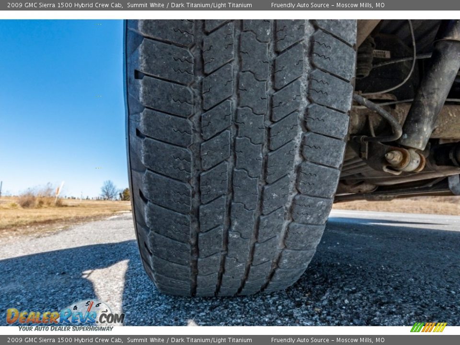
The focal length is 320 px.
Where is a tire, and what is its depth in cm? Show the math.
Pixel: (235, 146)
Edge pixels: (209, 294), (257, 20)
Size in pixels = √((257 - 209)² + (294 - 20)²) = 278 px
Physical size ≈ 33.0 cm
Distance = focal length × physical size / size in pixels = 320 × 33.0 / 278 = 38.0 cm
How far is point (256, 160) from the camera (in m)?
0.381
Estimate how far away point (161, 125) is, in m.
0.368
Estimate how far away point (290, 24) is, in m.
0.369
